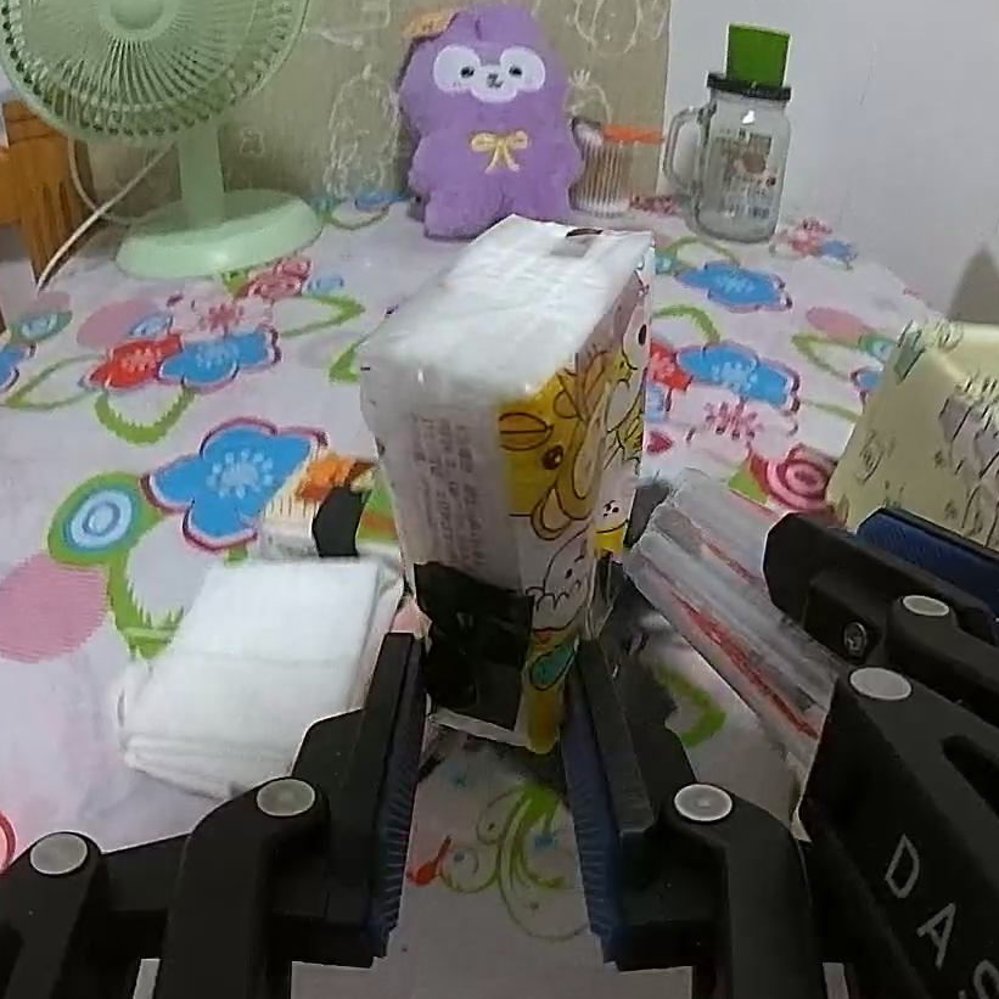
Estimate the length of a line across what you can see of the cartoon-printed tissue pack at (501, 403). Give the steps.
True span ≈ 8.2 cm
Opposite edges: (484, 737), (512, 217)
Span in the image = √((512 - 484)² + (737 - 217)²) = 521 px
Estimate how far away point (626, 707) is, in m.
0.099
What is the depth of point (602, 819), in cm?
7.8
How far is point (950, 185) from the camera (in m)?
0.721
